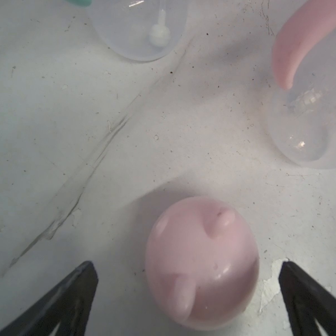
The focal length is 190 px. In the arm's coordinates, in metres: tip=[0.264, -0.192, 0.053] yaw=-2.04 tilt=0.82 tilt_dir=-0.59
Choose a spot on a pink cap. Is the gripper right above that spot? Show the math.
Pink cap: at (200, 261)
Going straight down, the gripper lands at: (191, 272)
Offset right in the picture ~ 0.003 m
Offset up in the picture ~ 0.006 m
Picture right, in the arm's axes = (cos(yaw), sin(yaw)) = (cos(-2.04), sin(-2.04)) = (-0.452, -0.892)
Picture up, in the arm's axes = (-sin(yaw), cos(yaw)) = (0.892, -0.452)
Move = offset right * picture right + offset up * picture up = 0.003 * (-0.452, -0.892) + 0.006 * (0.892, -0.452) = (0.004, -0.005) m
Goal = tip + move = (0.264, -0.192) + (0.004, -0.005) = (0.268, -0.197) m
Length of the move = sqrt(0.004**2 + (-0.005)**2) = 0.006 m
Lined up (within 0.02 m)? 0.006 < 0.02, so yes
